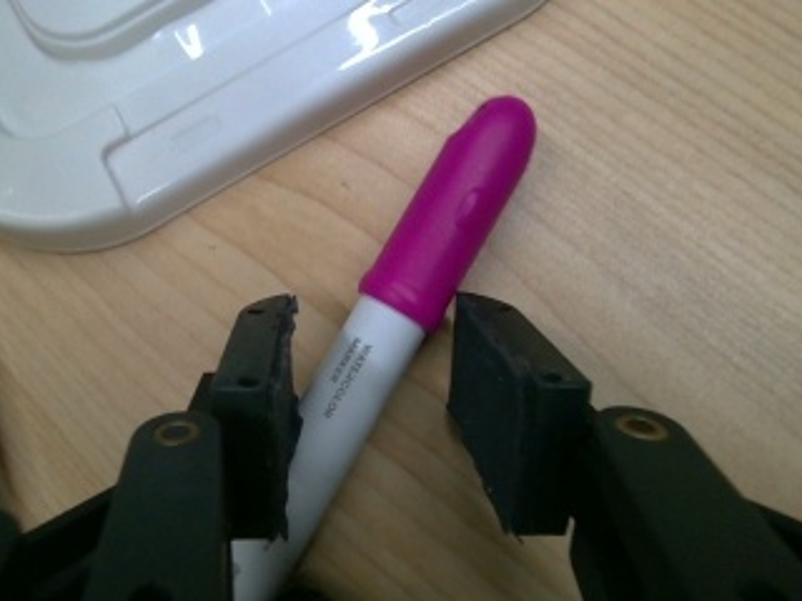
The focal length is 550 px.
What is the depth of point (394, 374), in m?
0.09
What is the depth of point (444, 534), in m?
0.11
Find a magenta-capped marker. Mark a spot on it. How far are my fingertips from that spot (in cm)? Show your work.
Where the fingertips would meet: at (370, 332), depth: about 11.2 cm
Magenta-capped marker: at (449, 214), depth: about 8.5 cm
Ahead = object depth - fingertip depth = 8.5 - 11.2 = -2.7 cm
Right of the fingertips: about 1.0 cm
Down from the fingertips: about -2.0 cm
Straight-line distance = sqrt(ahead^2 + right^2 + down^2) = sqrt((-2.7)^2 + 1.0^2 + (-2.0)^2) = 3.5 cm
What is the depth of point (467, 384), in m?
0.08
